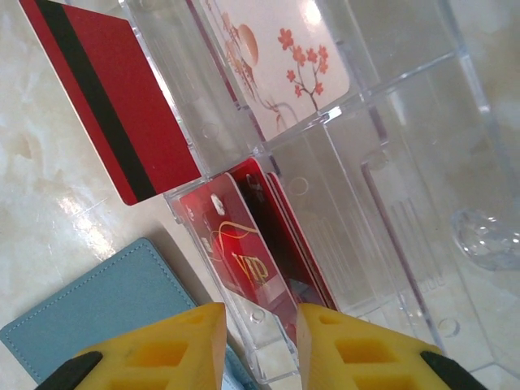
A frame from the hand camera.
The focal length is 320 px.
**Question:** What horizontal-and-vertical displacement aligns the gripper with the black-striped card @ (106, 98)?
**Answer:** Jog 2.5 inches to the left and 2.1 inches up.

**Question:** How far must the end effector move forward until its tips are level with the black-striped card @ (106, 98)?
**Answer:** Roughly 2.6 inches ahead of the tips.

